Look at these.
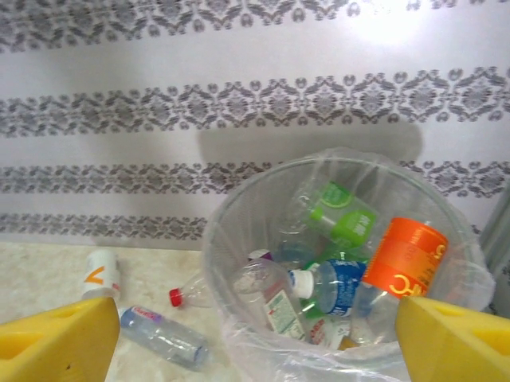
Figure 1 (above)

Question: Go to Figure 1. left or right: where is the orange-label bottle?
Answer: Right.

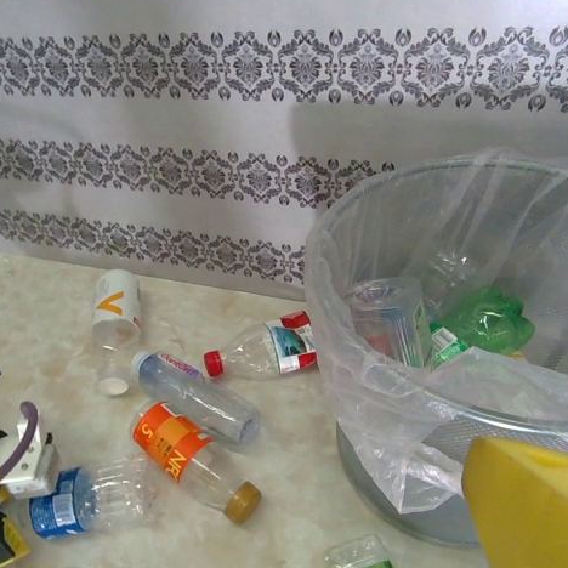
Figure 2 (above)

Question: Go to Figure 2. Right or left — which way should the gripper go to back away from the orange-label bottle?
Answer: Right.

